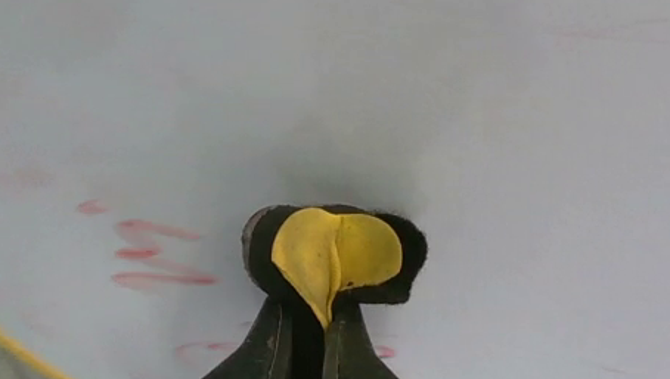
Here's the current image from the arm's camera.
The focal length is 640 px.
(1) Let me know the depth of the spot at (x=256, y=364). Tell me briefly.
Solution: Depth: 9.9 centimeters.
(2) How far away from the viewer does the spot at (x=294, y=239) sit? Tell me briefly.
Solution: Roughly 12.4 centimeters.
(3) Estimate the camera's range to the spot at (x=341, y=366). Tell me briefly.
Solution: Close to 9.8 centimeters.
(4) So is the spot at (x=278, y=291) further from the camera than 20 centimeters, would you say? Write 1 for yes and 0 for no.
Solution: 0
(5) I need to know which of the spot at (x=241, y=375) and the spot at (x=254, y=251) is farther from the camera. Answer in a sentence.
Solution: That would be the spot at (x=254, y=251).
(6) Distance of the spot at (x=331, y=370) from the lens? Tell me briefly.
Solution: About 9.7 centimeters.
